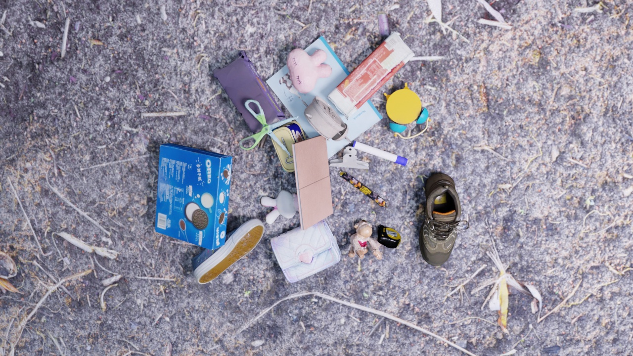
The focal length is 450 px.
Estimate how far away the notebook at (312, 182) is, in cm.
111.4
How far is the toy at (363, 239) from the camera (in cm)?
117.2
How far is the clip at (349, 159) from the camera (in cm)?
114.4
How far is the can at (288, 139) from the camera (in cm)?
112.2
